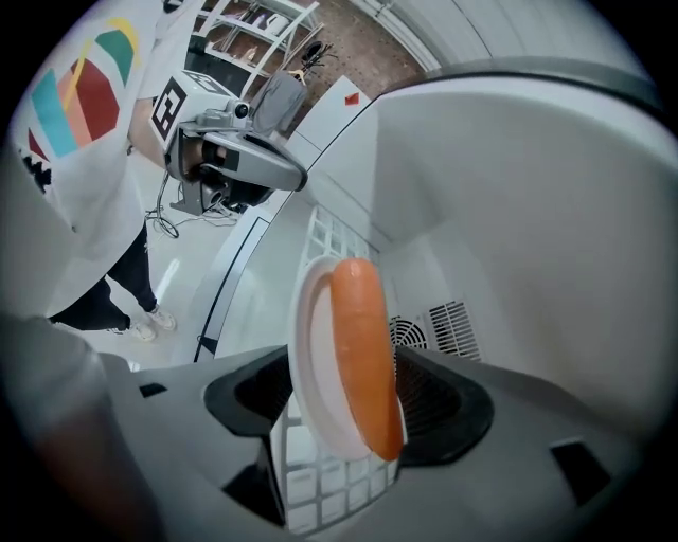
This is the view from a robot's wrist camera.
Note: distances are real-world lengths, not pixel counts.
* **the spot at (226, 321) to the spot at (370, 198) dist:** 0.348 m
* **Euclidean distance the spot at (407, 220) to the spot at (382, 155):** 0.109 m
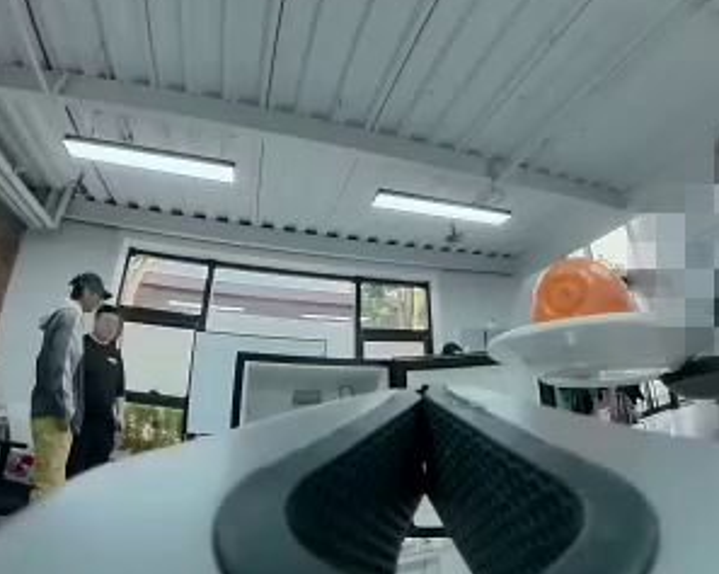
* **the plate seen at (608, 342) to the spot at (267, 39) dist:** 2.150 m
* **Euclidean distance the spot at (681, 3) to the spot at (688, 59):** 0.511 m
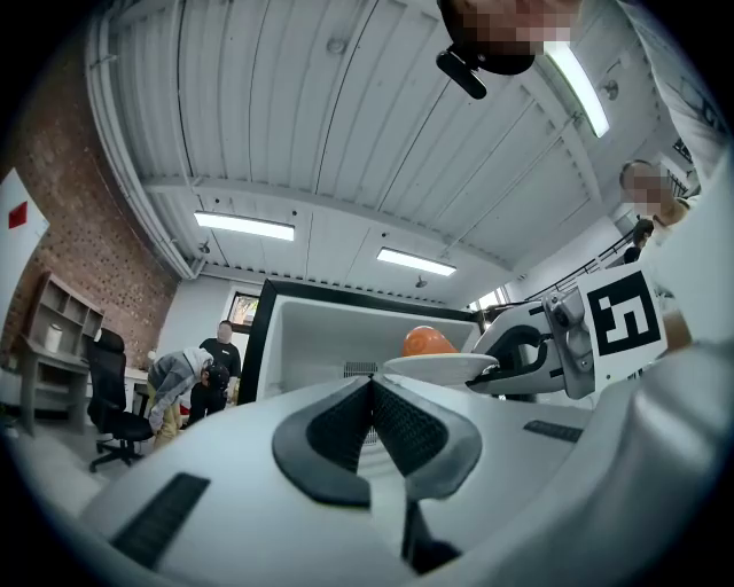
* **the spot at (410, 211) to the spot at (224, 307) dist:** 3.417 m
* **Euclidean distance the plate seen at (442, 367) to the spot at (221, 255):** 3.513 m
